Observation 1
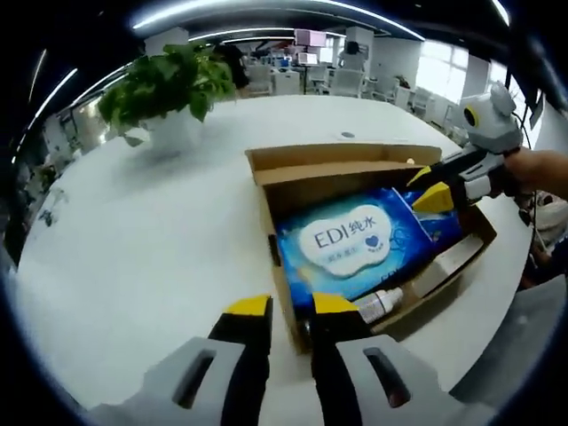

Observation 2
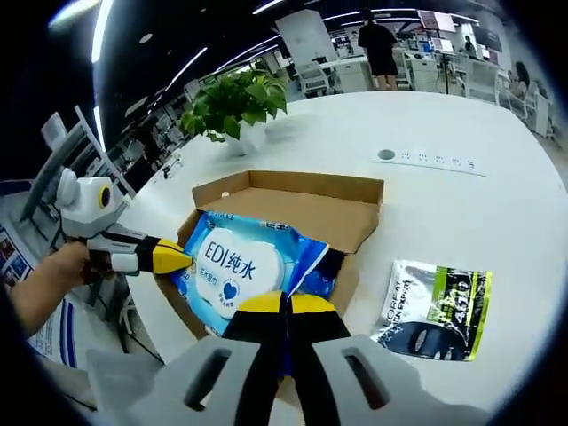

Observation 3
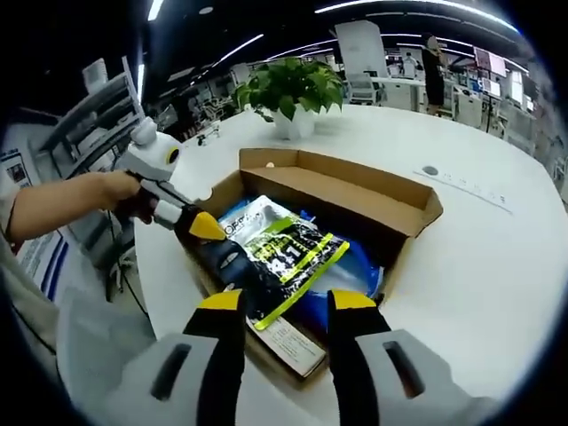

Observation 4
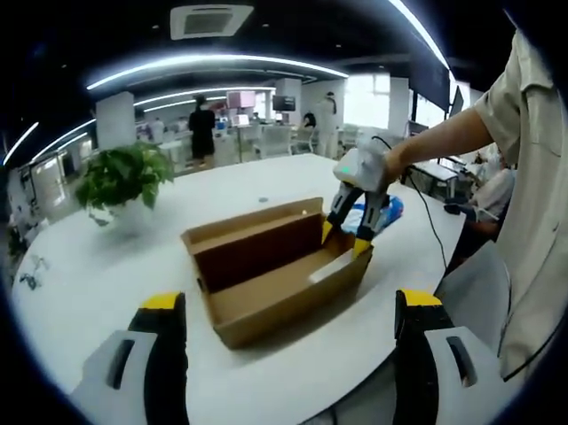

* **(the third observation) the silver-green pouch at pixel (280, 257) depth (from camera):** 18.7 cm
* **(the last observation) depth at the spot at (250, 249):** 35.2 cm
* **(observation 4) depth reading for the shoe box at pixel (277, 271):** 37.8 cm
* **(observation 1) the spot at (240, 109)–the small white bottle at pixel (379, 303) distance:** 79.4 cm
